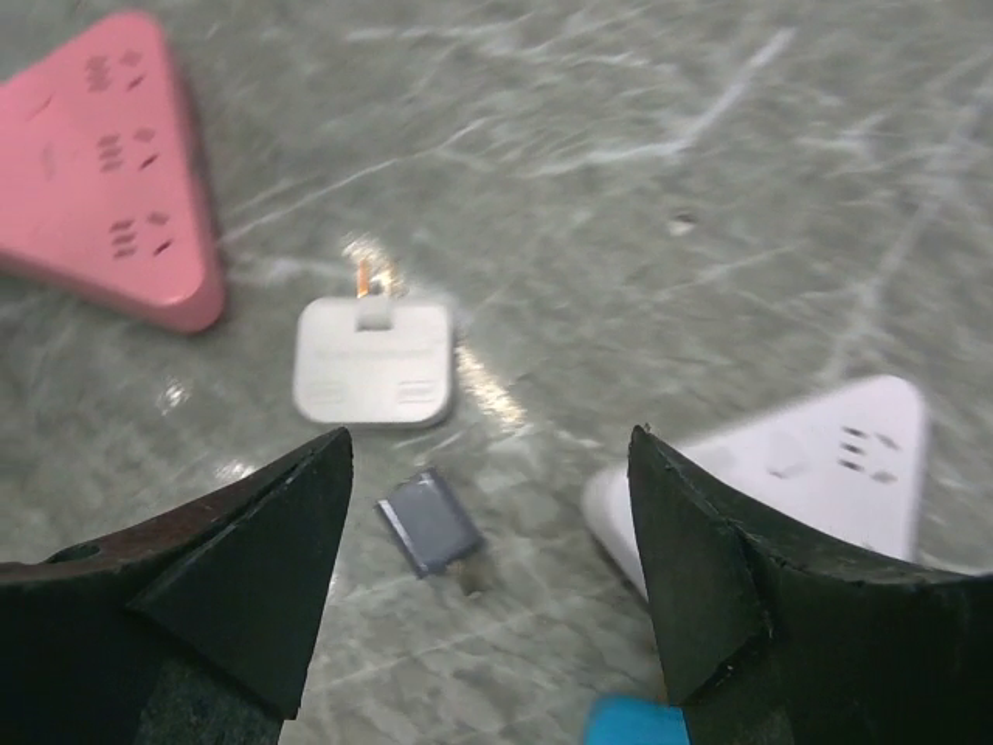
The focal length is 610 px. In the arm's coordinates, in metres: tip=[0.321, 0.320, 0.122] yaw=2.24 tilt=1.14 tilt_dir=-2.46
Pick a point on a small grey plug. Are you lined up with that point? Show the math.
Small grey plug: pixel (430, 523)
Where the gripper would land if lowered vertically: (504, 481)
Error right in the picture ≈ -0.026 m
Error up in the picture ≈ -0.017 m
Picture right, in the arm's axes = (cos(yaw), sin(yaw)) = (cos(2.24), sin(2.24)) = (-0.620, 0.784)
Picture up, in the arm's axes = (-sin(yaw), cos(yaw)) = (-0.784, -0.620)
Move = error right · picture right + error up · picture up = -0.026 · (-0.620, 0.784) + (-0.017) · (-0.784, -0.620) = (0.029, -0.010) m
Target = tip + move = (0.321, 0.320) + (0.029, -0.010) = (0.350, 0.310) m
Length of the move = √(0.029² + (-0.010)²) = 0.031 m
Lined up (within 0.02 m)? 0.031 ≥ 0.02, so no
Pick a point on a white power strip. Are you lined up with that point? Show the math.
White power strip: pixel (807, 466)
Where the gripper would land if lowered vertically: (504, 481)
Error right in the picture ≈ 0.111 m
Error up in the picture ≈ 0.003 m
Picture right, in the arm's axes = (cos(yaw), sin(yaw)) = (cos(2.24), sin(2.24)) = (-0.620, 0.784)
Picture up, in the arm's axes = (-sin(yaw), cos(yaw)) = (-0.784, -0.620)
Move = error right · picture right + error up · picture up = 0.111 · (-0.620, 0.784) + 0.003 · (-0.784, -0.620) = (-0.071, 0.085) m
Target = tip + move = (0.321, 0.320) + (-0.071, 0.085) = (0.250, 0.405) m
Length of the move = √((-0.071)² + 0.085²) = 0.111 m
Lined up (within 0.02 m)? 0.111 ≥ 0.02, so no
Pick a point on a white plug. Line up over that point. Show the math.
White plug: pixel (374, 360)
Where the gripper would land if lowered vertically: (504, 481)
Error right in the picture ≈ -0.053 m
Error up in the picture ≈ 0.049 m
Picture right, in the arm's axes = (cos(yaw), sin(yaw)) = (cos(2.24), sin(2.24)) = (-0.620, 0.784)
Picture up, in the arm's axes = (-sin(yaw), cos(yaw)) = (-0.784, -0.620)
Move = error right · picture right + error up · picture up = -0.053 · (-0.620, 0.784) + 0.049 · (-0.784, -0.620) = (-0.006, -0.072) m
Target = tip + move = (0.321, 0.320) + (-0.006, -0.072) = (0.315, 0.248) m
Length of the move = √((-0.006)² + (-0.072)²) = 0.072 m
Lined up to begin with (within 0.02 m)? 0.072 ≥ 0.02, so no
